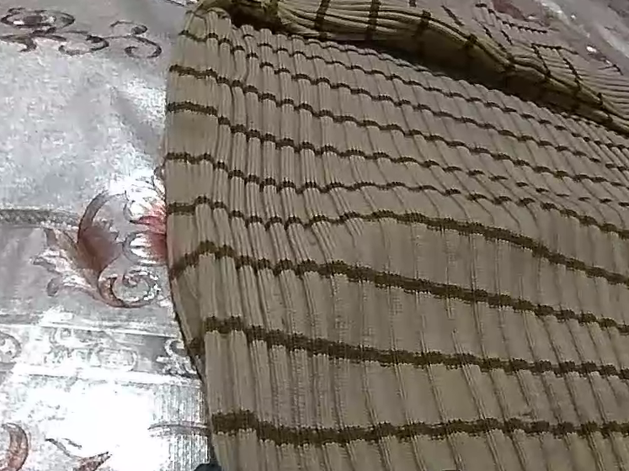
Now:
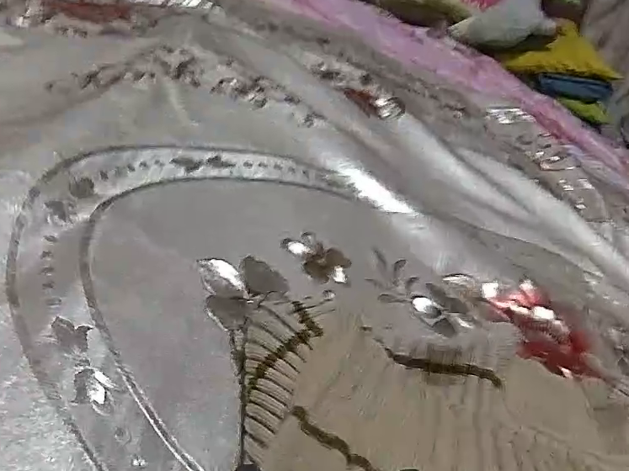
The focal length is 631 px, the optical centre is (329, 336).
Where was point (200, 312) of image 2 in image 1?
out of view
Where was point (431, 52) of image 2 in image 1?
out of view
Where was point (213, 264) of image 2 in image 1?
out of view
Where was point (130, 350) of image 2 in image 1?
out of view
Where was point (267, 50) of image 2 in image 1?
out of view
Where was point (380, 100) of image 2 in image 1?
out of view
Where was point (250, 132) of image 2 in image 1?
out of view
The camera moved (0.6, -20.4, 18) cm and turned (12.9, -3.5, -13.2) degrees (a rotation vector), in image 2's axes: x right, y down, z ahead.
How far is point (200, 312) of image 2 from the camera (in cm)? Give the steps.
Match in image 1: out of view, so can't triangulate
Estimated depth: about 26.2 cm
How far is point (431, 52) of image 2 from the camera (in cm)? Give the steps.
Match in image 1: out of view, so can't triangulate
Estimated depth: about 90.7 cm
